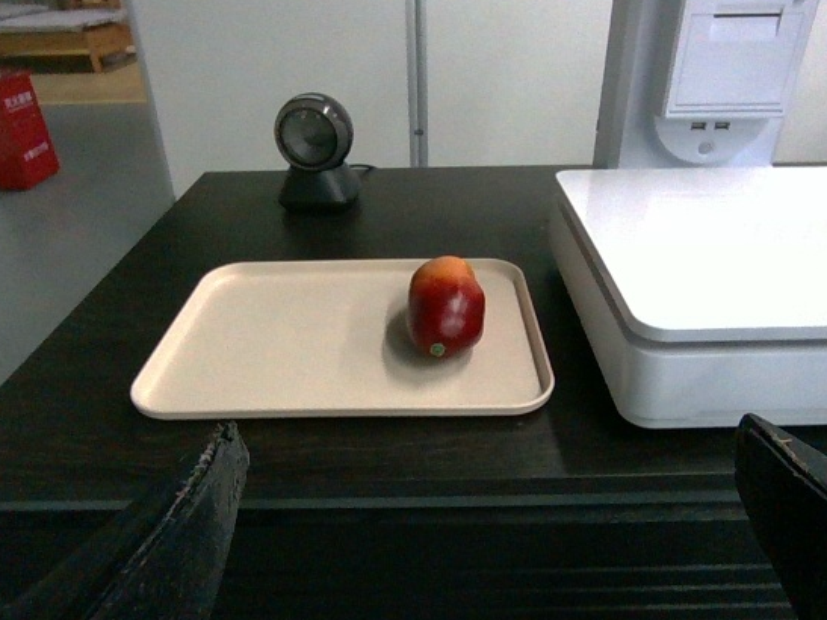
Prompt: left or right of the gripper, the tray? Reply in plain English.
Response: That's left.

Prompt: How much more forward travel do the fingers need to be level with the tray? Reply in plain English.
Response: 34.2 centimetres along the approach axis.

